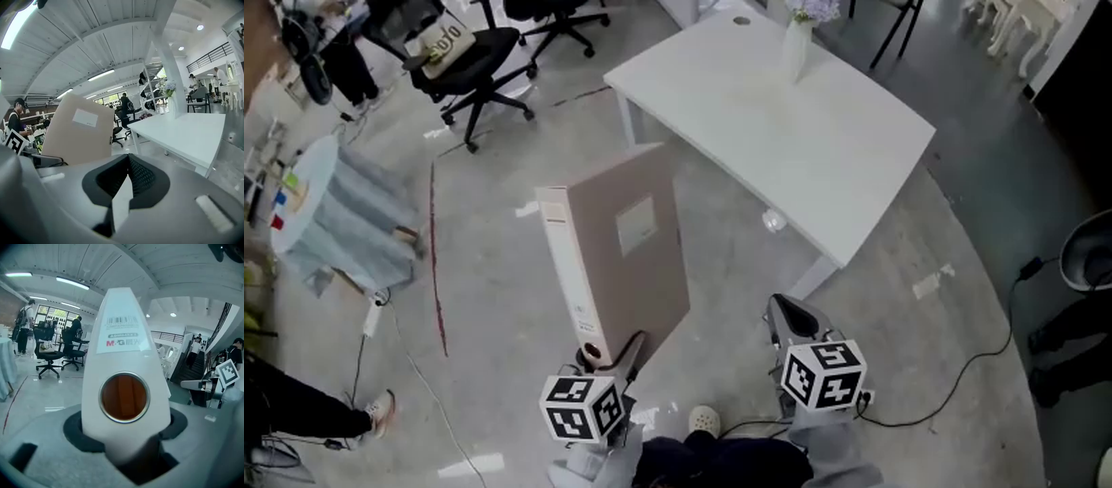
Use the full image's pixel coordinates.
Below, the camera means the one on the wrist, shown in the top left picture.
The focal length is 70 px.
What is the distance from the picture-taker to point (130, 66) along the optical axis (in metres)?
2.617

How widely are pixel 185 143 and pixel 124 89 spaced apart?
16.531ft

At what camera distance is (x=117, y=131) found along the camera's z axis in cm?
194.1

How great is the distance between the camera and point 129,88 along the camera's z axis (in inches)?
183.82

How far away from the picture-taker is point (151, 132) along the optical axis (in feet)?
1.622

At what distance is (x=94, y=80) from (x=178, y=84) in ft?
12.638

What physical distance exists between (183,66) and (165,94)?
29.110 ft

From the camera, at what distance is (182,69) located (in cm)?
476.8

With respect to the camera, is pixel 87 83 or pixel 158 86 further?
pixel 87 83

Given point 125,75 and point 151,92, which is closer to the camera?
point 151,92

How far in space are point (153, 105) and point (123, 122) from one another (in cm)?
103.7

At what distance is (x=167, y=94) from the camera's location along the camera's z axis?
1.725 ft

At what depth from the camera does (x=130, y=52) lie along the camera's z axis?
6.325ft

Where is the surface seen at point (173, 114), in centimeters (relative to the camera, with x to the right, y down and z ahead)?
(46.9, -7.0, 56.6)

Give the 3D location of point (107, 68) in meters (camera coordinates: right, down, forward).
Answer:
(-0.675, -2.343, 2.680)

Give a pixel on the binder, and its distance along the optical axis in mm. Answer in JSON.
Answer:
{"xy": [78, 131], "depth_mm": 243}

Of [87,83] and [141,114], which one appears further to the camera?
[87,83]

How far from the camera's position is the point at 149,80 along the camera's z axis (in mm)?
1448
